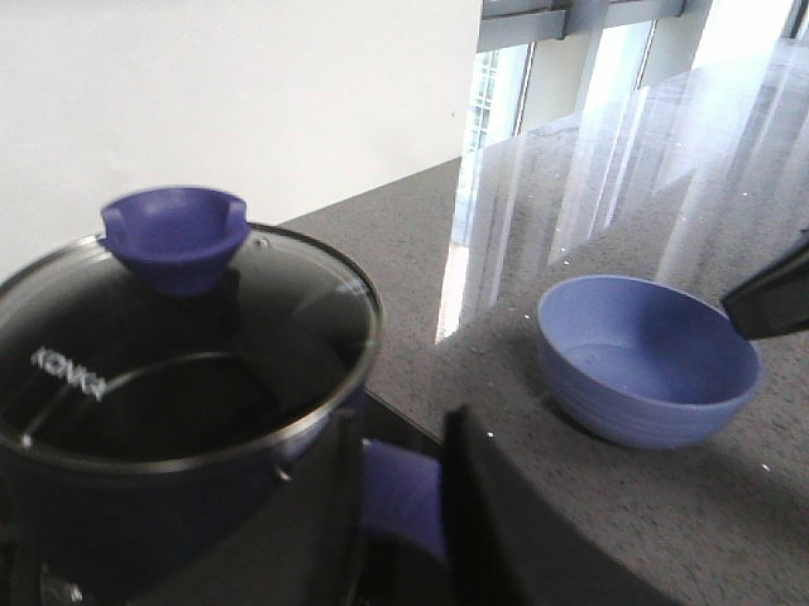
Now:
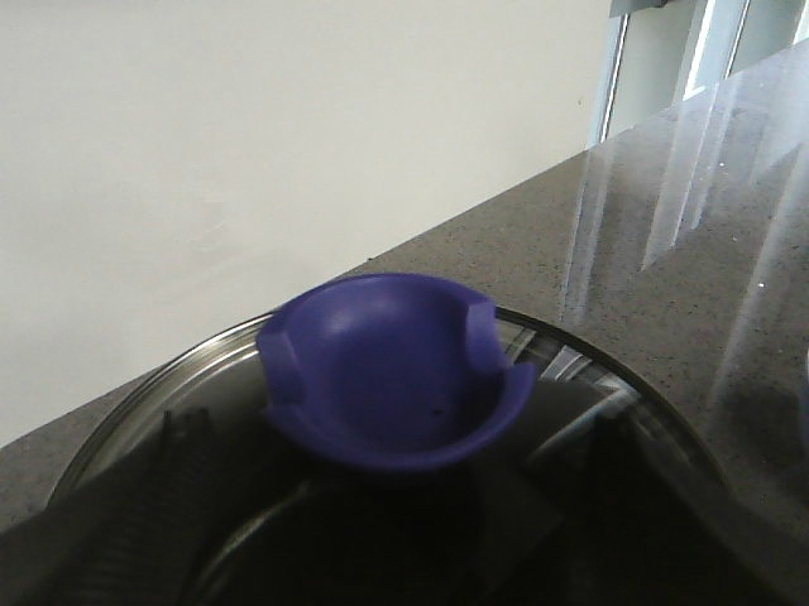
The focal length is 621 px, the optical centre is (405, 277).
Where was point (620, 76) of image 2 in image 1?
[527, 98]
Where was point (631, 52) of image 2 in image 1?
[536, 77]
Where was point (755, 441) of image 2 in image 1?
[523, 365]
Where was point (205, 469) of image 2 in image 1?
on the gripper
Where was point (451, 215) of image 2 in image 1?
[335, 200]
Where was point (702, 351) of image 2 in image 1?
[505, 306]
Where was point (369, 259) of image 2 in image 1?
hidden
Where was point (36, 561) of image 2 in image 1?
on the gripper
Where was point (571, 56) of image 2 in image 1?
[443, 76]
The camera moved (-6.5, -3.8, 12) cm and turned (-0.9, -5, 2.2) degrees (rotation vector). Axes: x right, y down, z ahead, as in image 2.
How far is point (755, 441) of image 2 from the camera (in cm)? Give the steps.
In image 1: (523, 365)
Lens distortion: small
Corrected for the turn = (523, 365) rotated by (0.9, 5, -2.2) degrees = (583, 351)
Parallax in x = 583 - 755 = -172 px
Pixels from centre = 583 - 405 = 178 px
Depth = (focal length * move right - pixels from centre * move ahead) / parallax = (621 * (-6.5) - 178 * 12) / (-172) = (-4036.5 - 2136) / (-172) = -6172.5 / (-172) = 35.9 cm
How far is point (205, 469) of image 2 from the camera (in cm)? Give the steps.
In image 1: it moves with the camera, so can't triangulate
Estimated depth ~ 9.8 cm
